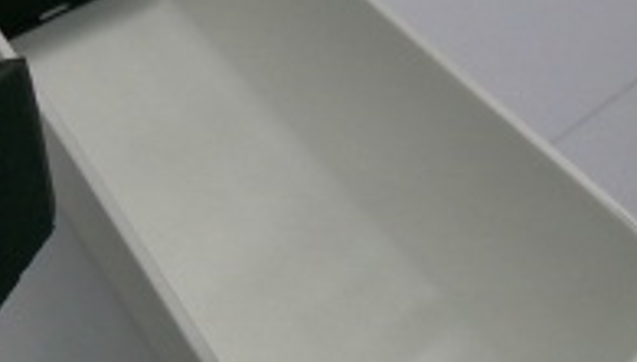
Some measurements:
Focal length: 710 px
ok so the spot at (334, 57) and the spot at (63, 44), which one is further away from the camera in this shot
The spot at (63, 44)
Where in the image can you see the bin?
(318, 242)
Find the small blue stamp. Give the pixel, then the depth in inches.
There isn't a small blue stamp in this view.
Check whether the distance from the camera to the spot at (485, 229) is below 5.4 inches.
No
